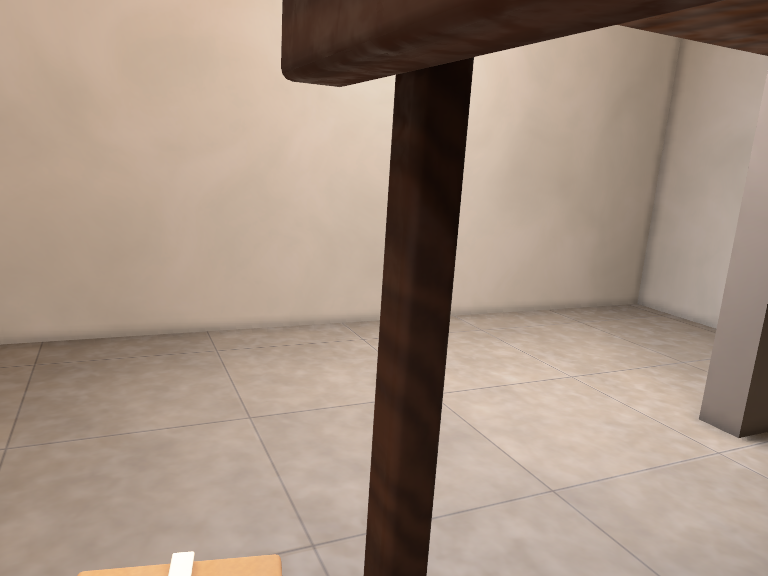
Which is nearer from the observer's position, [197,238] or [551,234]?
[197,238]

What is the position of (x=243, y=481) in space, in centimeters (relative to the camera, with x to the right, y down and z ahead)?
(-21.9, 30.1, 90.5)

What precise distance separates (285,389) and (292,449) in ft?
0.868

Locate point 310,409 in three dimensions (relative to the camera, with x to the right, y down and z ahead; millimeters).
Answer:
(-148, 245, 1173)

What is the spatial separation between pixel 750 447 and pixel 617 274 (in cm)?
116.9

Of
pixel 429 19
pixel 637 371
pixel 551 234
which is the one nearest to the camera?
pixel 429 19

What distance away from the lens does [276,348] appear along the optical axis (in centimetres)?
152.0

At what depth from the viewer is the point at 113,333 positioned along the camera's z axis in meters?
1.523

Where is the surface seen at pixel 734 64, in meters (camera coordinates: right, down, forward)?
(1.156, -0.737, 1.917)

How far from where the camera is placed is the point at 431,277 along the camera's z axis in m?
0.474

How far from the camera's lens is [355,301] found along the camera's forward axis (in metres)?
1.793

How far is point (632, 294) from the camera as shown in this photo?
228.7cm

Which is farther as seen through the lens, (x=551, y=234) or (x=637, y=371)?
(x=551, y=234)

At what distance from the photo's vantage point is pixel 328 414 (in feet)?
3.794

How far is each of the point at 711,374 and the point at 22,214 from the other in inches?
62.64

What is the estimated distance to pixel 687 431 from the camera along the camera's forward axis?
118.5cm

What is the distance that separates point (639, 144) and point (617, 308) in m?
0.610

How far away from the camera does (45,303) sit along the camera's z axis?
1441mm

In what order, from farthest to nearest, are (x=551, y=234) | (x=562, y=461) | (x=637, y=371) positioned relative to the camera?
1. (x=551, y=234)
2. (x=637, y=371)
3. (x=562, y=461)

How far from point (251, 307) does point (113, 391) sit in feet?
1.709

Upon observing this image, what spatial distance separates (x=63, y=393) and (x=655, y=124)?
2.071 metres

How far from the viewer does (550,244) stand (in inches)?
81.10

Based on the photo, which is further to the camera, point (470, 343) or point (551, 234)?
point (551, 234)
